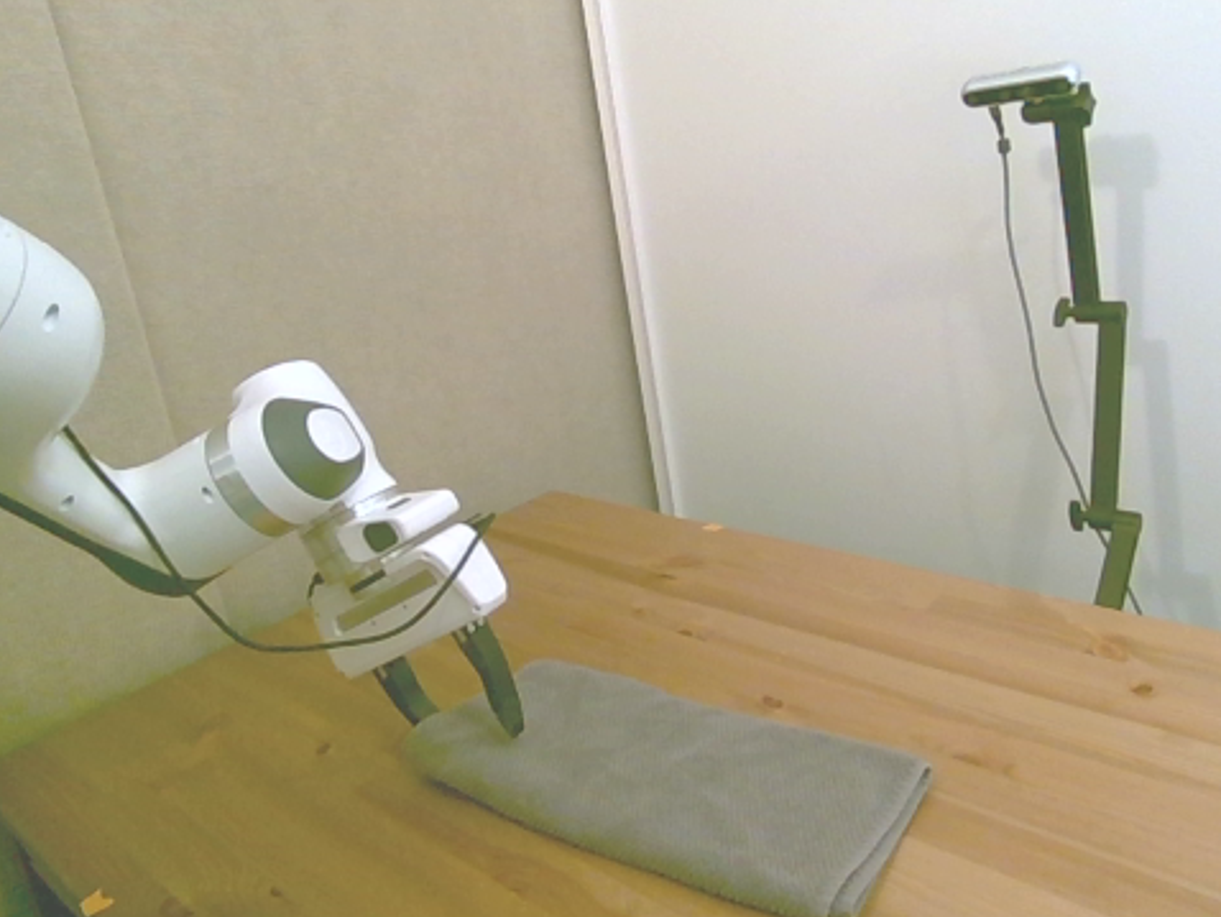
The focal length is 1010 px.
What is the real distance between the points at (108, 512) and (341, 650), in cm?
25.0
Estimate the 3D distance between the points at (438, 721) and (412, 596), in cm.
13.1
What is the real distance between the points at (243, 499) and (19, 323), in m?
0.225
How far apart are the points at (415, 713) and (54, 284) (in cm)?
47.1
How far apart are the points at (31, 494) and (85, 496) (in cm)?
4.3
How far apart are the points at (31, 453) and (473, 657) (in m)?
0.349
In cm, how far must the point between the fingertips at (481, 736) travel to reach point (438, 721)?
4.7
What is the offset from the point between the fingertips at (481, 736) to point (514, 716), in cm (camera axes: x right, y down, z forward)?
3.2, -2.5, -2.6
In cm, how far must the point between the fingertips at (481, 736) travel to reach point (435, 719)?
4.9
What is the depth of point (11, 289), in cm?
50.4
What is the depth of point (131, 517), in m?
0.698
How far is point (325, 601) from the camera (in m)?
0.854
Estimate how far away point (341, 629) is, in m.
0.856
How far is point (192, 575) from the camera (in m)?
0.727
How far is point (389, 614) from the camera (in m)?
0.820
